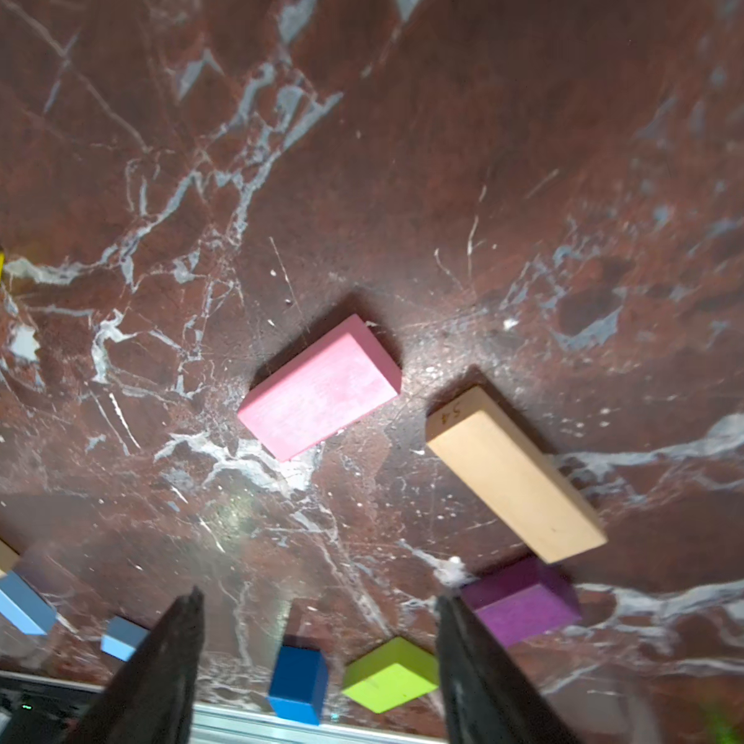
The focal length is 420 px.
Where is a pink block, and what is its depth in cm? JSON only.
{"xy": [343, 376], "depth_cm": 15.1}
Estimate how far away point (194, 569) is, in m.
0.270
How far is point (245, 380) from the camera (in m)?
0.181
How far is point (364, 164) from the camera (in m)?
0.129
